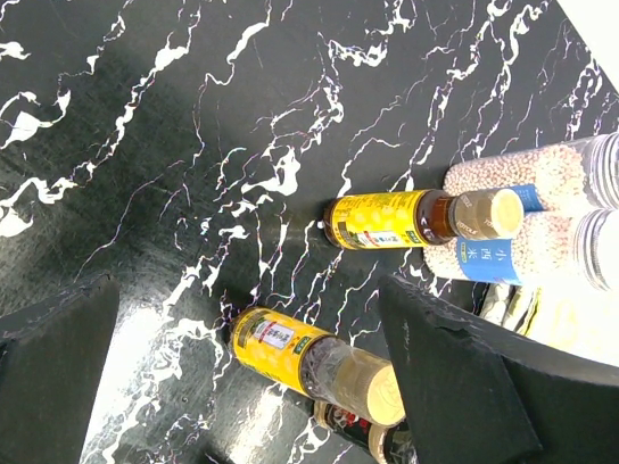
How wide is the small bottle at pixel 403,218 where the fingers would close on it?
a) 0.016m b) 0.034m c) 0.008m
b
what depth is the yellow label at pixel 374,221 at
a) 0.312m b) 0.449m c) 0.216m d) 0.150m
a
